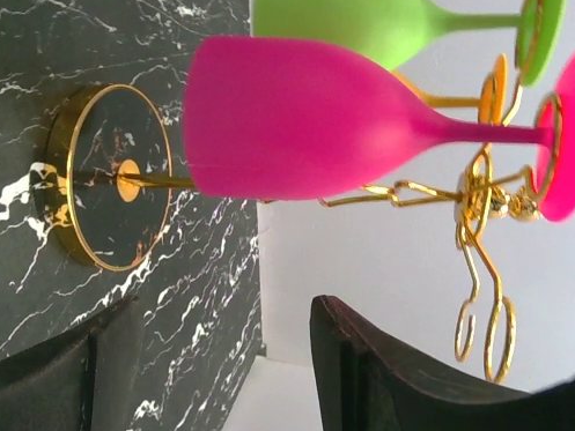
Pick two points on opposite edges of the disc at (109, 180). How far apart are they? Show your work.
True size ~ 14.4 cm
Edge pixels: (109, 86), (109, 269)
Size in the image = 269 - 86 = 183 px
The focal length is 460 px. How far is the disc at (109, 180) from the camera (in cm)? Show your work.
Depth = focal length * true size / size in the image = 460 * 14.4 / 183 = 36.2 cm
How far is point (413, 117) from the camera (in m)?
0.201
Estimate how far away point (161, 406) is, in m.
0.539
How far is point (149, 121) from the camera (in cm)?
41.0
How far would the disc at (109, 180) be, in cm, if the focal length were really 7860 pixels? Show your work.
Depth = focal length * true size / size in the image = 7860 * 14.4 / 183 = 618.5 cm
